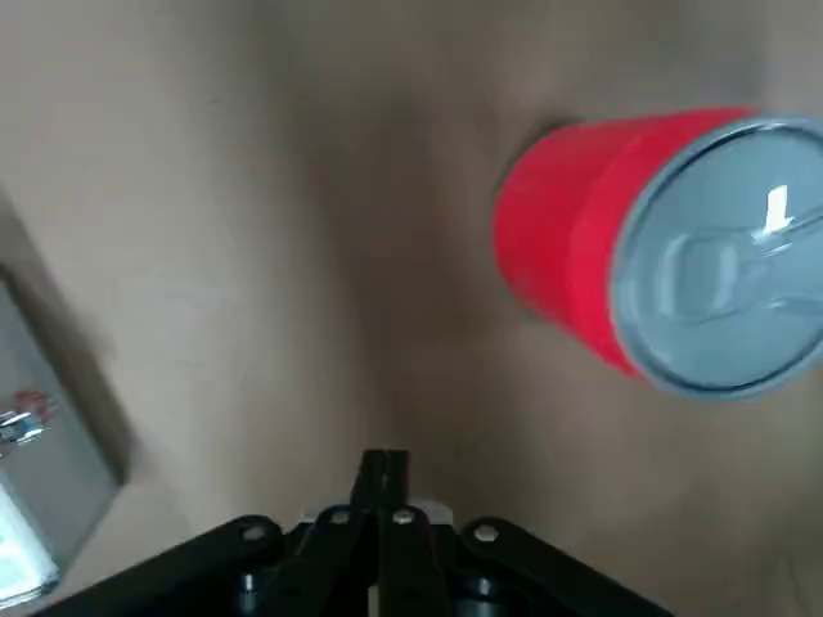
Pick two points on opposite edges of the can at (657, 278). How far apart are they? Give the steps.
True span ≈ 16.7 cm
Endpoints: (657, 116), (657, 386)
Span in pixels = 386 - 116 = 270 px
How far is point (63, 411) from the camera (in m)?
0.427
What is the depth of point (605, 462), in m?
0.556
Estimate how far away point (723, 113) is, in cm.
27.7
